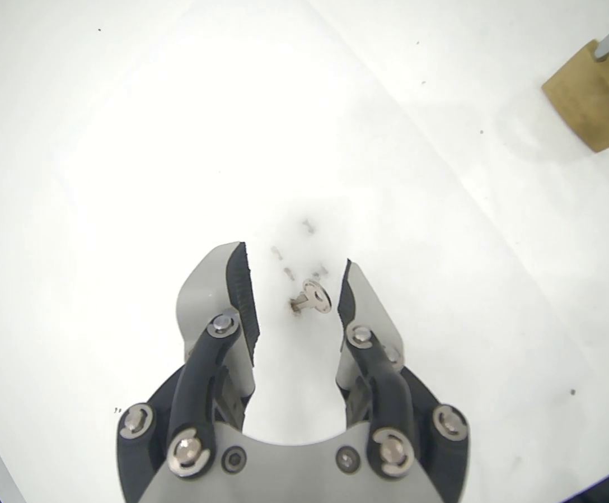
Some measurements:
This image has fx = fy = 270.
Tell me the distance from the viewpoint to the table near (x=128, y=139). (in m) Answer: 0.179 m.
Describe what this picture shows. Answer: A two-fingered robot gripper is held open over a small metal key on a white surface, with part of a brass-coloured padlock near the upper right edge.
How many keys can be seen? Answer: One key
Camera distance of point (x=112, y=29) in m? Answer: 0.187 m.
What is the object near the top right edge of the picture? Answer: A brass-coloured padlock
